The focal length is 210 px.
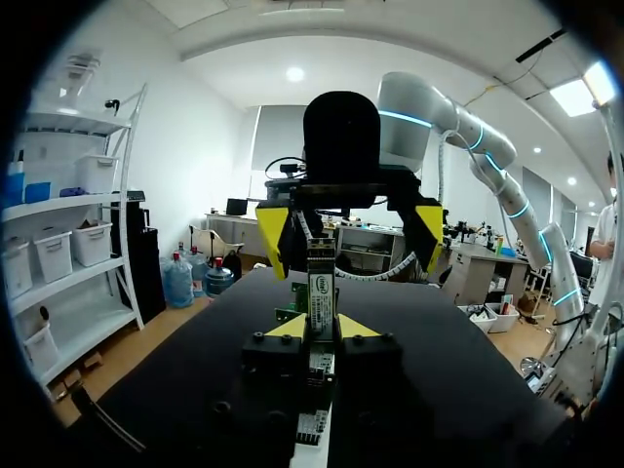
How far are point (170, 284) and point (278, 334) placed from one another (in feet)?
6.11

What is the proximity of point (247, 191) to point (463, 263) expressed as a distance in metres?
3.11

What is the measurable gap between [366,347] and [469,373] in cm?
37.0

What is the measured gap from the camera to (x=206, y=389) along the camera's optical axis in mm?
192

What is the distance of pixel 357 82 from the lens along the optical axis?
1.94 m

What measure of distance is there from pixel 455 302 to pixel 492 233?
1.51 metres

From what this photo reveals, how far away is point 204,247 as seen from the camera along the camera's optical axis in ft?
6.25

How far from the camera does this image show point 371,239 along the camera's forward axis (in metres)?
2.86

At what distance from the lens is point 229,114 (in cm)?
252.5

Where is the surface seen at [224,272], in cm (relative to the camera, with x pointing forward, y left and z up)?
(152.0, 78.7, -27.6)

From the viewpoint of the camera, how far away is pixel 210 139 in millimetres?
2270

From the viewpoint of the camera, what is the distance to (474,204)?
2.58m

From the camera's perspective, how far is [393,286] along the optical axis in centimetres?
66.7

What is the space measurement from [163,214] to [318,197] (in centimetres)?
228.7

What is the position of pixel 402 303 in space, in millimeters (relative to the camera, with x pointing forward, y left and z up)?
(544, -234, -190)

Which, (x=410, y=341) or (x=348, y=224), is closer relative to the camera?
(x=410, y=341)

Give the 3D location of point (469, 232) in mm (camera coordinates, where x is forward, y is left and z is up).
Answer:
(1803, -1596, 65)

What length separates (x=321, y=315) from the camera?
0.10 metres

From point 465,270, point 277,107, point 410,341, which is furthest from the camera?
point 277,107

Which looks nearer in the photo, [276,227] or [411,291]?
[276,227]

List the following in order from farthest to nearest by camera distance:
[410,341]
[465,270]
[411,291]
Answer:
[465,270] > [411,291] > [410,341]

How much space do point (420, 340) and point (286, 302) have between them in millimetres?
337

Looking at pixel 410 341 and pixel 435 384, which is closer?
pixel 435 384
